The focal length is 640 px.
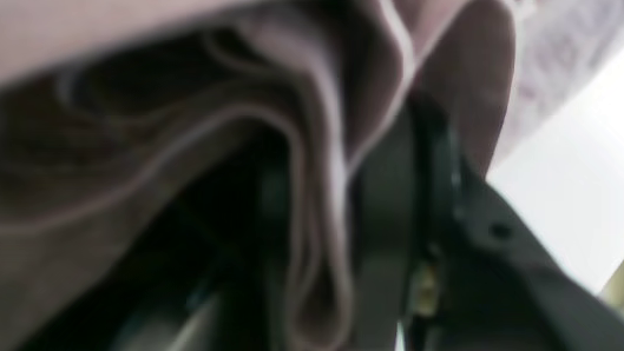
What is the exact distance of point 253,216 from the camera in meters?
0.09

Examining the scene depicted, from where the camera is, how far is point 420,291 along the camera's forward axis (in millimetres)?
96

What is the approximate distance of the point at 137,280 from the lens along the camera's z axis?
0.08 metres

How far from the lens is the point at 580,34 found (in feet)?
0.86

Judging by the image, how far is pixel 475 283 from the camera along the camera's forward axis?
8.3cm

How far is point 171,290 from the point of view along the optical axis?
0.08 meters

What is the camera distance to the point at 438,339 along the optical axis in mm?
98

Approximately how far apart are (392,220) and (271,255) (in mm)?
18

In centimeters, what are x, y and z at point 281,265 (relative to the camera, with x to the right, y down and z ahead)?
(-0.4, 1.3, 9.4)

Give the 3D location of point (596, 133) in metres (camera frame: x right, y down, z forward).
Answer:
(0.137, -0.020, 0.299)

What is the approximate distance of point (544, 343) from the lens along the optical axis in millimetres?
67

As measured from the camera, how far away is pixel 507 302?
0.249 ft

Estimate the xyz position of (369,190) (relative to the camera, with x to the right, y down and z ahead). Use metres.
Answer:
(0.009, 0.002, 0.093)
